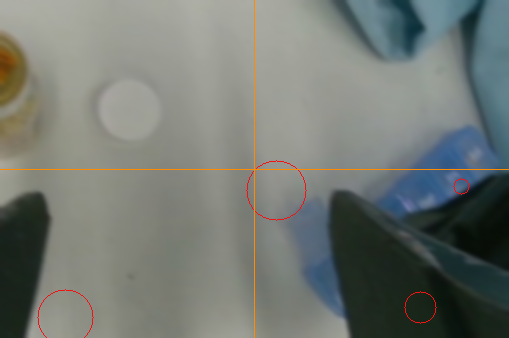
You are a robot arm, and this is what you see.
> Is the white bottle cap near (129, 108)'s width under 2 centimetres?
No.
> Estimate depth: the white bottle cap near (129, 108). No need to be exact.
34 centimetres.
